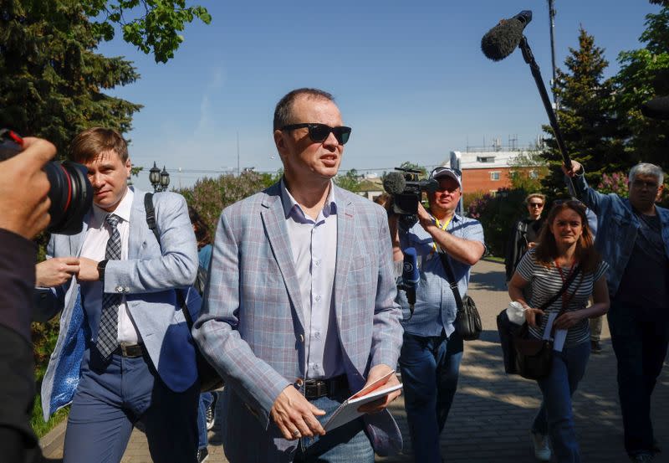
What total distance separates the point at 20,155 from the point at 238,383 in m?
1.28

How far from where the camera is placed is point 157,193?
10.8ft

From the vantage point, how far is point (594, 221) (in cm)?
534

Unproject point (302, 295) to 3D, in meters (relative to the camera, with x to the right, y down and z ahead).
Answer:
(-0.13, 0.25, 2.56)

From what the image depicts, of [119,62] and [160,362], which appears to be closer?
[160,362]

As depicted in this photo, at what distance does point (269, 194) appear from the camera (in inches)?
107

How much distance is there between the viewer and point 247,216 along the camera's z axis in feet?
8.49

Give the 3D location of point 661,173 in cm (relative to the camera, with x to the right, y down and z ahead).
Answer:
(248, -44, 485)

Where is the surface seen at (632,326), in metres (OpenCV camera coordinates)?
(2.26, 0.72, 4.84)

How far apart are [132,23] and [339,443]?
8518 mm

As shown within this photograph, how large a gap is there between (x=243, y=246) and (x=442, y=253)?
2.13 m

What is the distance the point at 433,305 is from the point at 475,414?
2.33 m

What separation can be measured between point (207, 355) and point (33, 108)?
11632mm

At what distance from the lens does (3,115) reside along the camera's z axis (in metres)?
11.2

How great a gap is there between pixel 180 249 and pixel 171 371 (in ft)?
1.87

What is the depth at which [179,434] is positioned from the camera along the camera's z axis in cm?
300

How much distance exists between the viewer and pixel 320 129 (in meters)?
2.61

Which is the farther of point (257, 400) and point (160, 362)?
point (160, 362)

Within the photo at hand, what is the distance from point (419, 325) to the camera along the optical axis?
4.25 m

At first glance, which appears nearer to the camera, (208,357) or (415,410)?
(208,357)

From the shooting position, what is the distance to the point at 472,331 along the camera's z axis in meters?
4.30

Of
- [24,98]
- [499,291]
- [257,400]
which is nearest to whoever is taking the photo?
[257,400]

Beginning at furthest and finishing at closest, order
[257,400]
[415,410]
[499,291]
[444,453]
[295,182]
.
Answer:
1. [499,291]
2. [444,453]
3. [415,410]
4. [295,182]
5. [257,400]
